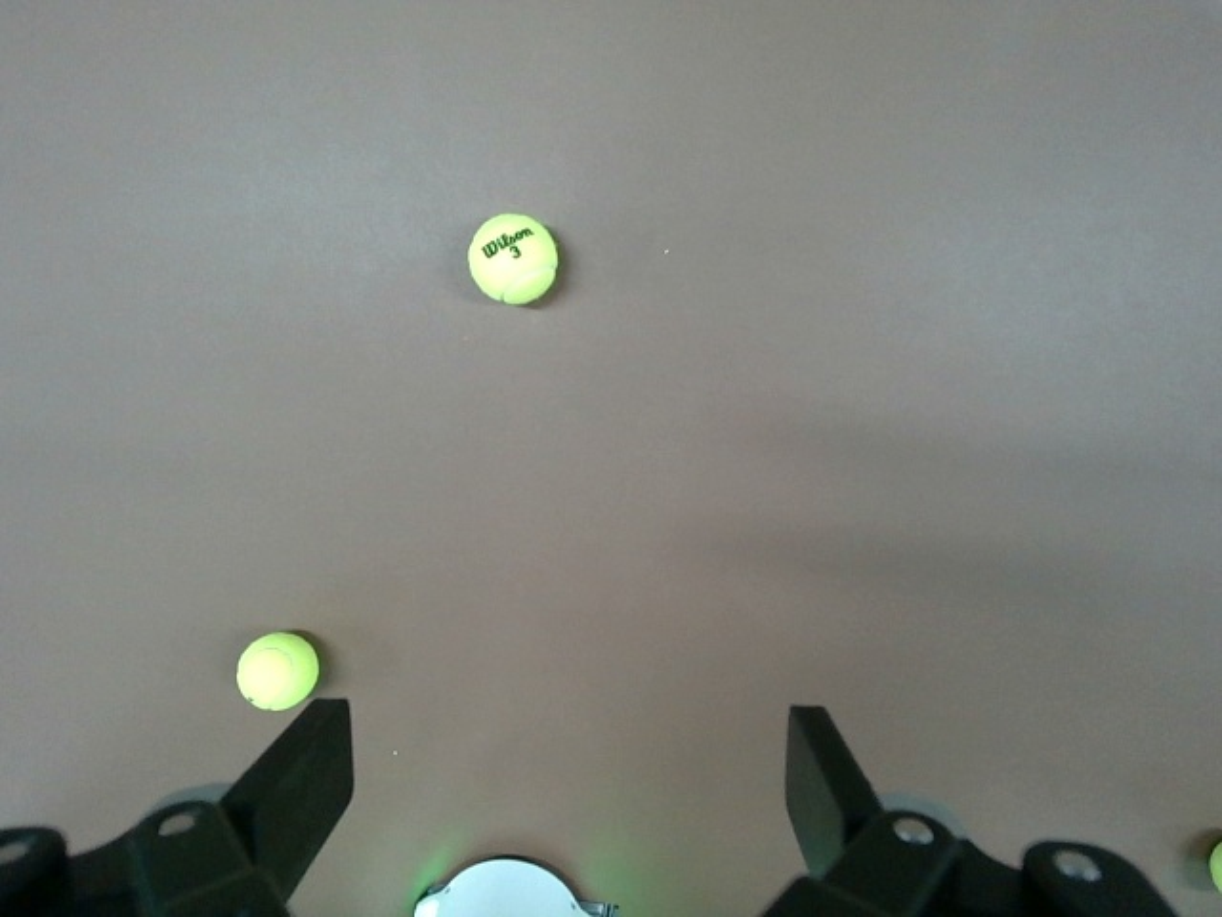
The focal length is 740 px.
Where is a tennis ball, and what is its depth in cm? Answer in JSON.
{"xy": [510, 256], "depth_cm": 55.4}
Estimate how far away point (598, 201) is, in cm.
60.3
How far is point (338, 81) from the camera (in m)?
0.588
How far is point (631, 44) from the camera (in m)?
0.577
